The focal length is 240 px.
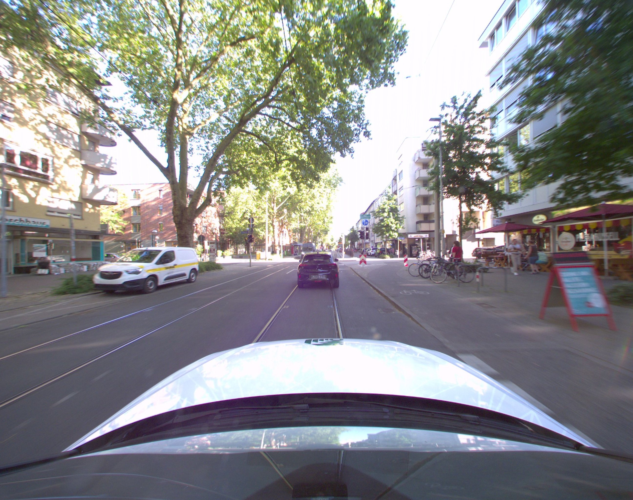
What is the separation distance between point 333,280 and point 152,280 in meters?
7.12

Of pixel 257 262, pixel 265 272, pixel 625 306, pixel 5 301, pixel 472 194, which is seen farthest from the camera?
pixel 257 262

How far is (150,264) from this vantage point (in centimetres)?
922

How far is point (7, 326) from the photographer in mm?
5219

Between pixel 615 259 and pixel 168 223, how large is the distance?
50.8m

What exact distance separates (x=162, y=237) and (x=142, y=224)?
4.28 m

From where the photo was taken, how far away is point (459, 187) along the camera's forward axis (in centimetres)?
1339

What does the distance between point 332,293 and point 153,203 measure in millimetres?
46328

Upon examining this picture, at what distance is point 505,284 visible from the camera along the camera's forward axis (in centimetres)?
892

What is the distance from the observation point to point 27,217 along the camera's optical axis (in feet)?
51.8

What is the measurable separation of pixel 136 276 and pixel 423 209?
116ft

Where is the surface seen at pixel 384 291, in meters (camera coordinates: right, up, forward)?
(2.16, -1.43, 8.08)

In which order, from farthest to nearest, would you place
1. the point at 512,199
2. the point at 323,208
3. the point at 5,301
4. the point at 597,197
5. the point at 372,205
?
the point at 372,205
the point at 323,208
the point at 512,199
the point at 5,301
the point at 597,197

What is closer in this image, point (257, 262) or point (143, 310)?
point (143, 310)

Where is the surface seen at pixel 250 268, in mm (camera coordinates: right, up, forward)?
(-6261, -1728, 21115)

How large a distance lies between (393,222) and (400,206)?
30.5 ft

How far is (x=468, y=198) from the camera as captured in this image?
14576 millimetres

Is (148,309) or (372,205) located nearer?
(148,309)

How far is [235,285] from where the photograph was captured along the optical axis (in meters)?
10.6

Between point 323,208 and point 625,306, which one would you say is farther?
point 323,208

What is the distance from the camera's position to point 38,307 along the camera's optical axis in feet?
22.5

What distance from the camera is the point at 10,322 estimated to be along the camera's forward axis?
5509 mm

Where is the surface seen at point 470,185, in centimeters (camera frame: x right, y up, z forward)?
(787, 326, 1245)
